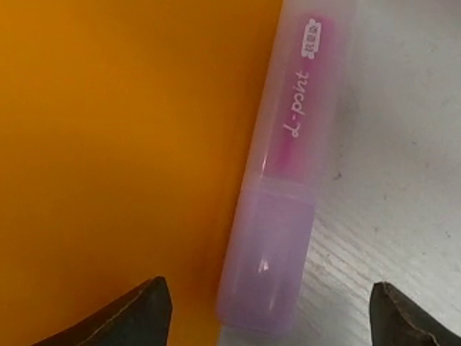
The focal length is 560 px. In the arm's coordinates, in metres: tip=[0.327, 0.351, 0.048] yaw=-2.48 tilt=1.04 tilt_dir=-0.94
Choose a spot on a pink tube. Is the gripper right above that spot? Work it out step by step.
Pink tube: at (289, 155)
Spot straight below the gripper: (267, 298)
Offset right in the picture ~ 0.005 m
Offset up in the picture ~ 0.043 m
Picture right, in the arm's axes = (cos(yaw), sin(yaw)) = (cos(-2.48), sin(-2.48)) = (-0.789, -0.614)
Picture up, in the arm's axes = (-sin(yaw), cos(yaw)) = (0.614, -0.789)
Move = offset right * picture right + offset up * picture up = 0.005 * (-0.789, -0.614) + 0.043 * (0.614, -0.789) = (0.022, -0.037) m
Target = tip + move = (0.327, 0.351) + (0.022, -0.037) = (0.349, 0.314) m
Length of the move = sqrt(0.022**2 + (-0.037)**2) = 0.043 m
Lined up (within 0.02 m)? 0.043 >= 0.02, so no
